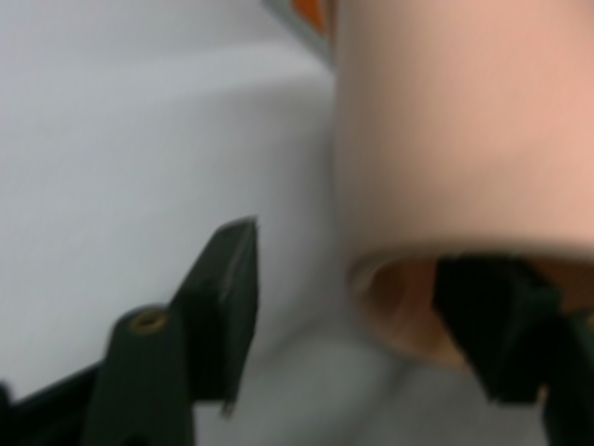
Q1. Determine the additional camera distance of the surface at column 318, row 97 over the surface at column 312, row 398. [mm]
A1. 92

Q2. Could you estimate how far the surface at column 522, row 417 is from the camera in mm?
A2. 106

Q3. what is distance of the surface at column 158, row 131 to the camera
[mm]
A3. 172

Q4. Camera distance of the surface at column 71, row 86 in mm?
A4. 182

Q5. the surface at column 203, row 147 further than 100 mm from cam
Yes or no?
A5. Yes.

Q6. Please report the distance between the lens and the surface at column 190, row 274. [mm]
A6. 77

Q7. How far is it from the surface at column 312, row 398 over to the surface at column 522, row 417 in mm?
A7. 57

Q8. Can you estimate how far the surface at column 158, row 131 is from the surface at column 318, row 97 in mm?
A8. 80

